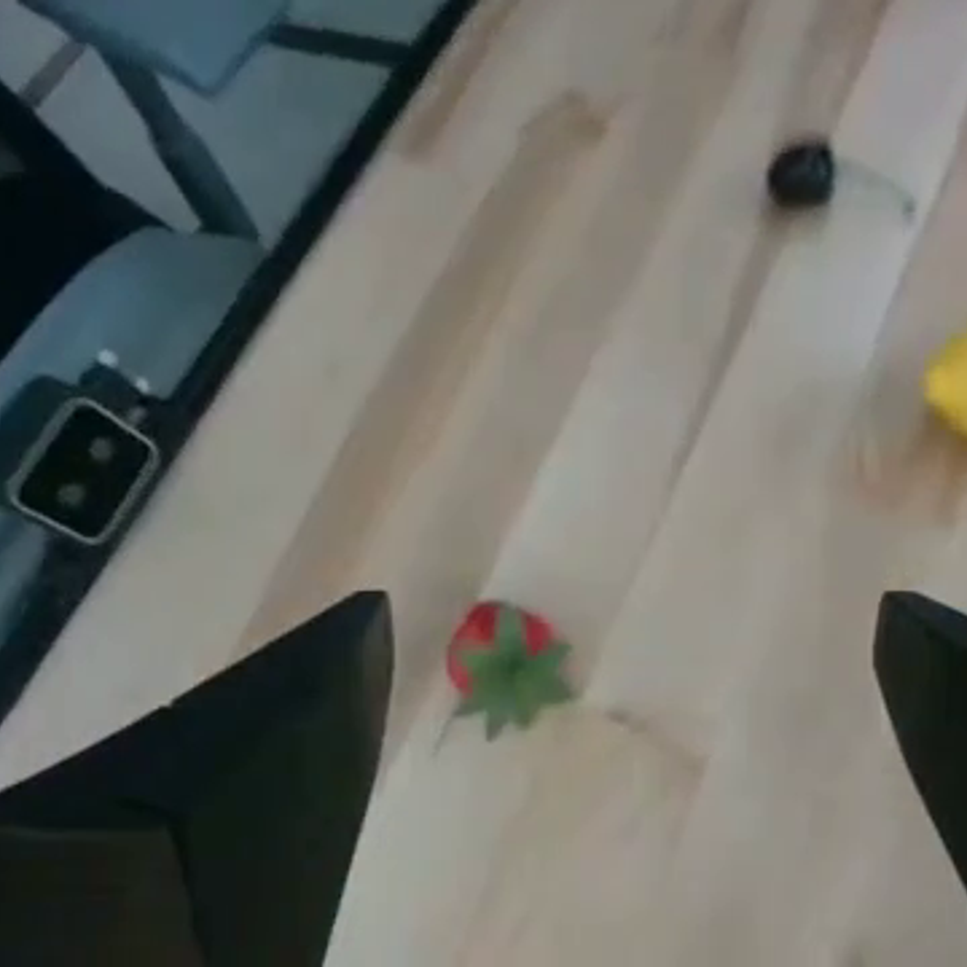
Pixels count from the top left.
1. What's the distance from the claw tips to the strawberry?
0.172 metres
